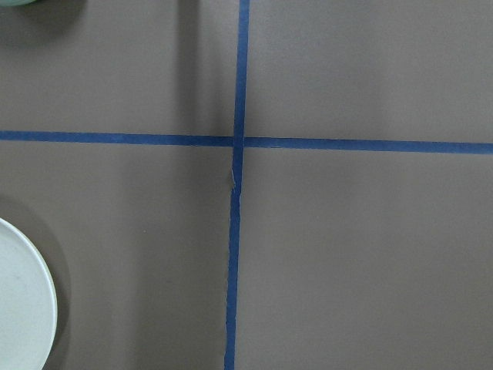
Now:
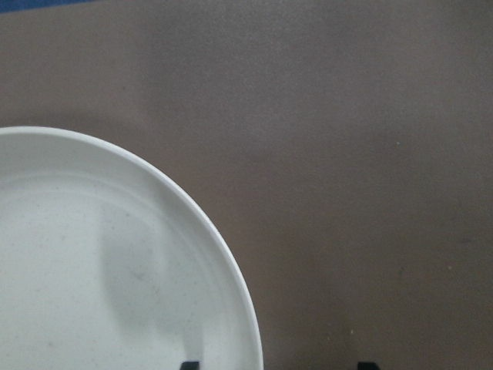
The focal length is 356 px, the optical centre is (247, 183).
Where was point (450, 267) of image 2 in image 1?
[161, 292]
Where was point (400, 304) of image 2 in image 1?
[137, 306]
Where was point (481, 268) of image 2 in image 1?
[175, 294]
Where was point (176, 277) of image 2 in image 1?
[36, 280]
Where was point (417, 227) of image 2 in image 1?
[149, 271]
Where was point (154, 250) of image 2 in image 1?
[27, 265]
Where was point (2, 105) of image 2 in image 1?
out of view
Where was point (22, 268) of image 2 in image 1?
out of view
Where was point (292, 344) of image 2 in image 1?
[86, 318]
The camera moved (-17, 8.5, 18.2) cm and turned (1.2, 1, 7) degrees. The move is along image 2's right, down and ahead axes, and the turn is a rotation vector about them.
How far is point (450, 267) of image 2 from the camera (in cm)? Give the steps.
Match in image 1: (161, 292)
Lens distortion: small
With the camera's turn undone = (161, 292) rotated by (-1.2, -1, -7) degrees = (168, 311)
Shift in x = 168 − 450 = -282 px
Pixels from centre = 168 − 247 = -79 px
Depth = (focal length × move right − pixels from centre × move ahead) / shift = (356 × (-17) − (-79) × 18.2) / (-282) = (-6052 − (-1437.8)) / (-282) = -4614.2 / (-282) = 16.4 cm
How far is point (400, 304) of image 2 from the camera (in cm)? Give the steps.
Match in image 1: (137, 306)
Lens distortion: small
With the camera's turn undone = (137, 306) rotated by (-1.2, -1, -7) degrees = (146, 328)
Shift in x = 146 − 400 = -254 px
Pixels from centre = 146 − 247 = -101 px
Depth = (focal length × move right − pixels from centre × move ahead) / shift = (356 × (-17) − (-101) × 18.2) / (-254) = (-6052 − (-1838.2)) / (-254) = -4213.8 / (-254) = 16.6 cm
